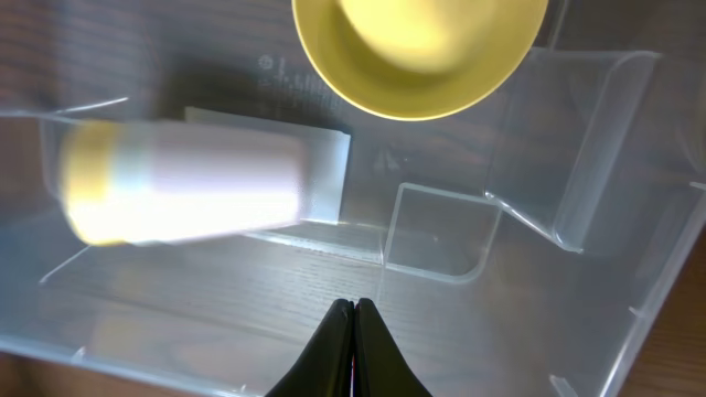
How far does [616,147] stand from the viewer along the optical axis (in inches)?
9.57

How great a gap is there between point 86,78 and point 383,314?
0.971 feet

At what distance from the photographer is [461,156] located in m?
0.26

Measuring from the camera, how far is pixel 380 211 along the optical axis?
0.897ft

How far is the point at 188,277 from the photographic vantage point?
0.31 meters

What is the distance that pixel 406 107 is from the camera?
0.20 metres

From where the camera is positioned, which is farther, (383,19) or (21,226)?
(21,226)

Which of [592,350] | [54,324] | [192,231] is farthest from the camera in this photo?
[54,324]

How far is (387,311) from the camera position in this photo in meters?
0.30

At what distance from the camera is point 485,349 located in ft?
0.98

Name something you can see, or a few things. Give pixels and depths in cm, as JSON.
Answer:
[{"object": "bowl", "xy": [419, 50], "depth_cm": 22.2}]

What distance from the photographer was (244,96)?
0.26 metres

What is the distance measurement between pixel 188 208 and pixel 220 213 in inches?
0.79

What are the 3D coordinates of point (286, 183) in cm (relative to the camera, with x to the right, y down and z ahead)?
(-4.5, -1.0, 25.6)

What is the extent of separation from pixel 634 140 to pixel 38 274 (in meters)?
0.50

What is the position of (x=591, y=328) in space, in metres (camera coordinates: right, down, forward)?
(0.194, 0.105, 0.284)

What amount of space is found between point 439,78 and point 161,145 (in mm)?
175
